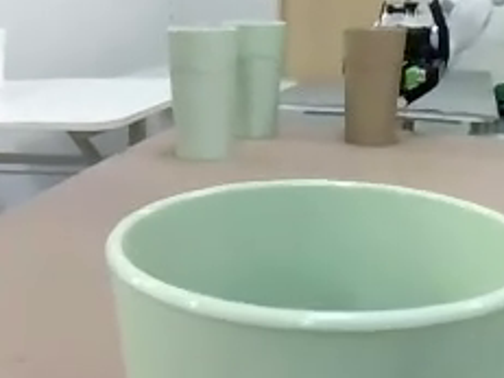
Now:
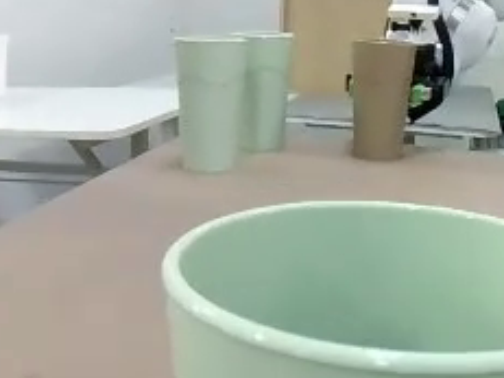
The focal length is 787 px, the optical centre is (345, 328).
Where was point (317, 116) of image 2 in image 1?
[314, 103]
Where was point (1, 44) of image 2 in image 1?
out of view
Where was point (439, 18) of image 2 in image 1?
[434, 1]
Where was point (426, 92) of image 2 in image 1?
[421, 74]
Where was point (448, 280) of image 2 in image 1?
[382, 250]
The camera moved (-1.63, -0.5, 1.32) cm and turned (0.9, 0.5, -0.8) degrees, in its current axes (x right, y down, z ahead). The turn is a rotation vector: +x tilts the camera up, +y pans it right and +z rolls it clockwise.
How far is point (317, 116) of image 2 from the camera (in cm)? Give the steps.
In image 1: (314, 103)
Lens distortion: too large to triangulate
Estimated depth ~ 209.5 cm
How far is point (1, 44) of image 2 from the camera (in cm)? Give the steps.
In image 1: out of view, so can't triangulate
Estimated depth ~ 161.8 cm
